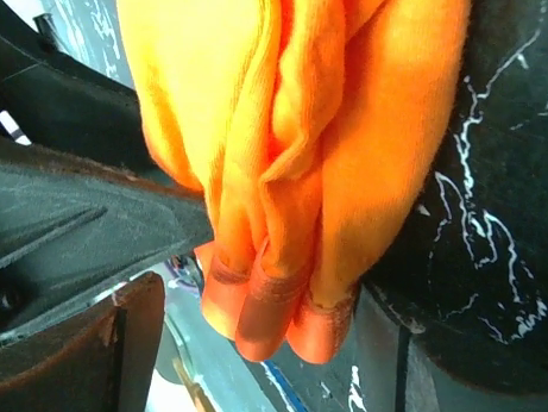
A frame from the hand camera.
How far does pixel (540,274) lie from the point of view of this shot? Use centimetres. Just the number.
9.1

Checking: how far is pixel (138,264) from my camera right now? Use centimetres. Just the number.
15.9

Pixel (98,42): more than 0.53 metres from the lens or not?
Nope

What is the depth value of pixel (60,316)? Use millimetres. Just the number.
163

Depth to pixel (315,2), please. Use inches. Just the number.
3.2

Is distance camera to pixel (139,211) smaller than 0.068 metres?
Nope

